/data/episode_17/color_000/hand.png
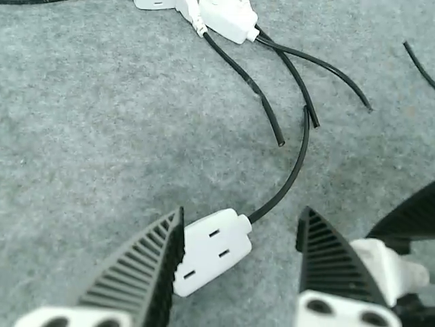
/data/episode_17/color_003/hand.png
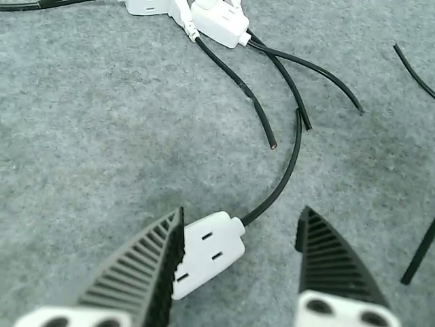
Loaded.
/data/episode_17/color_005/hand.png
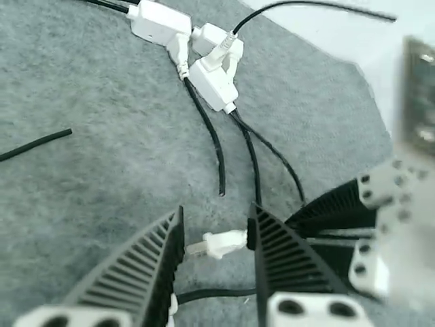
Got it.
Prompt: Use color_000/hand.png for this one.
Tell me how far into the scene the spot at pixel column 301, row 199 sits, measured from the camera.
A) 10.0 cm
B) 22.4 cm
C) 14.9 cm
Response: B

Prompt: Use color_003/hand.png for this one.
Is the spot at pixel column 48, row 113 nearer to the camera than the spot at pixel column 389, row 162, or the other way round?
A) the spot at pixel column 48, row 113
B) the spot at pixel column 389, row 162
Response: A

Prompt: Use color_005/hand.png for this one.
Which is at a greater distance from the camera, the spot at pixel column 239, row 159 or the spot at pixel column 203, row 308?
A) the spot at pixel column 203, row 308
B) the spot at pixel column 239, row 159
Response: B

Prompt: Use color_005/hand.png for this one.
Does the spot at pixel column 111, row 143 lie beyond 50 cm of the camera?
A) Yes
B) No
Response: B

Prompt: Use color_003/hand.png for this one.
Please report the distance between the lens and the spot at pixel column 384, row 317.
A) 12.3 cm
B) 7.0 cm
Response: B

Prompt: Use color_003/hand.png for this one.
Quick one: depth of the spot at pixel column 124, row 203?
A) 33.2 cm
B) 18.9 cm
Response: B

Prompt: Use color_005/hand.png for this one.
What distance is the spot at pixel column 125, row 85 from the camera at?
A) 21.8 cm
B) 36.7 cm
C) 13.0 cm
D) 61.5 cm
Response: A

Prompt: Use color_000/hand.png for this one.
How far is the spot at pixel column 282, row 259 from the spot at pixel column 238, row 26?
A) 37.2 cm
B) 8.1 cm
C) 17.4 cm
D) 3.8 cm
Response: C

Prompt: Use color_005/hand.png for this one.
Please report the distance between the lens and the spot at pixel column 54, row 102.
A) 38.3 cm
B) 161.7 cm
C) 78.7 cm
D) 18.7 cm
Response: D

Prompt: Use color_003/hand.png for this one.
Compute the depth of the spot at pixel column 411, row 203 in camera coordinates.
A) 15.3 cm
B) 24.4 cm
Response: B

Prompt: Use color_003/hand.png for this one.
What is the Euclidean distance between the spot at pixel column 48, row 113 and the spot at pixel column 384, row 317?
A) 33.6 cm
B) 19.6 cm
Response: B

